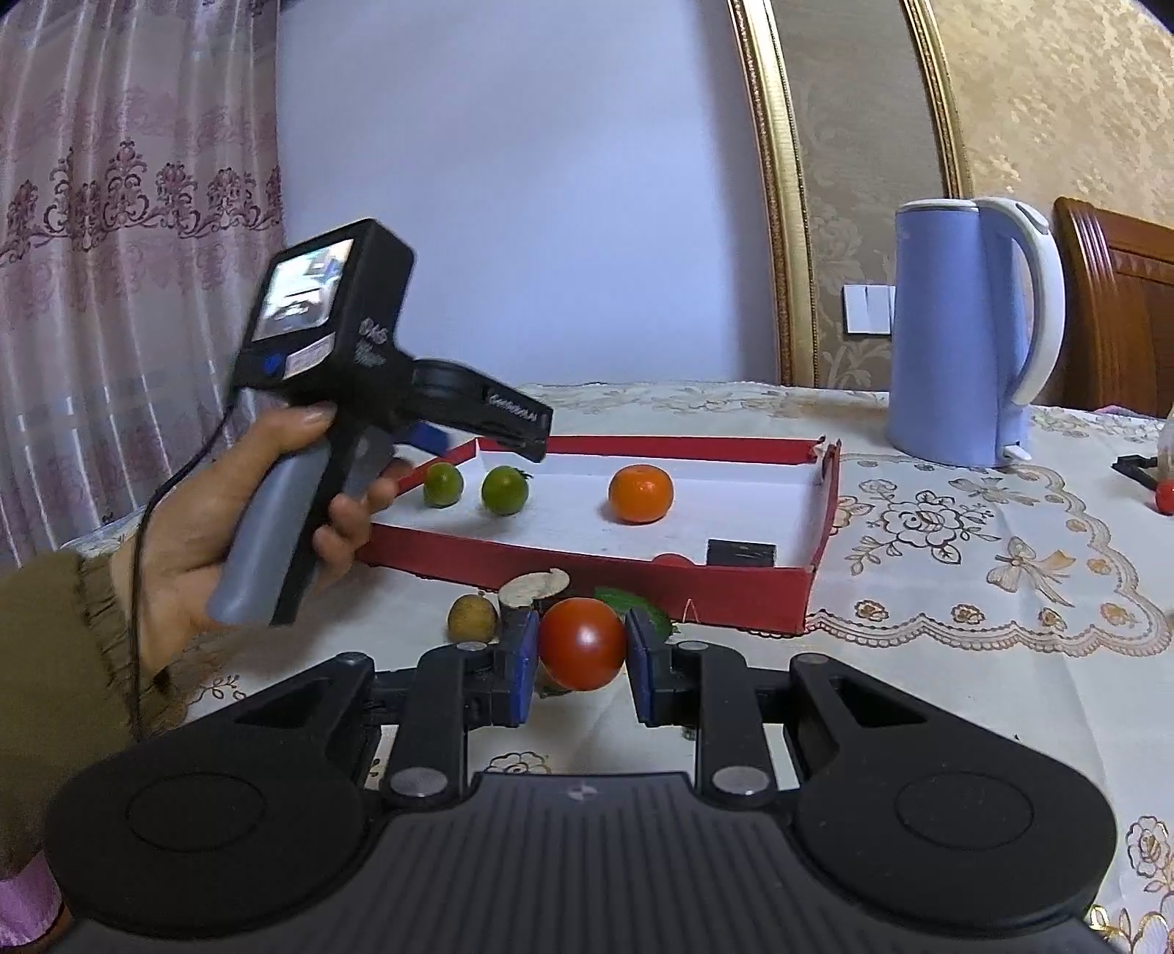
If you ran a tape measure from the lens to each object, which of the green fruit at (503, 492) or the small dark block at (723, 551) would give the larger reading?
the green fruit
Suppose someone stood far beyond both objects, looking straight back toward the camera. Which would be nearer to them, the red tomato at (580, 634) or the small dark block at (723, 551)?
the small dark block
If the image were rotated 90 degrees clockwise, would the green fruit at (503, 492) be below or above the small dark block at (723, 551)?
above
